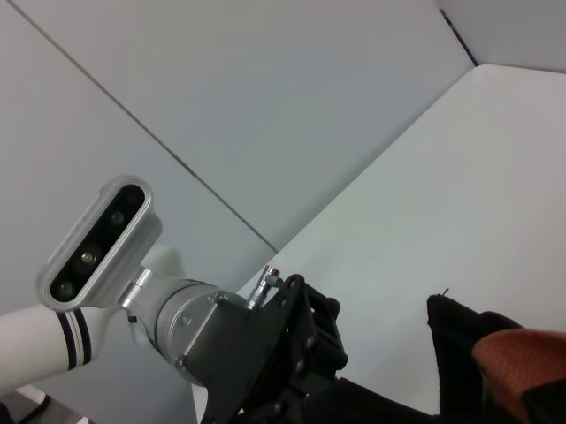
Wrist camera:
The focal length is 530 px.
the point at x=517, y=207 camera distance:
52.0 cm
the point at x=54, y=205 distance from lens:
67.7 cm
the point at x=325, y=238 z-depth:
72.0 cm
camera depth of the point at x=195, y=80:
67.2 cm
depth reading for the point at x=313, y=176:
76.9 cm
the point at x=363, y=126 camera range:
76.5 cm
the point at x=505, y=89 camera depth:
67.7 cm
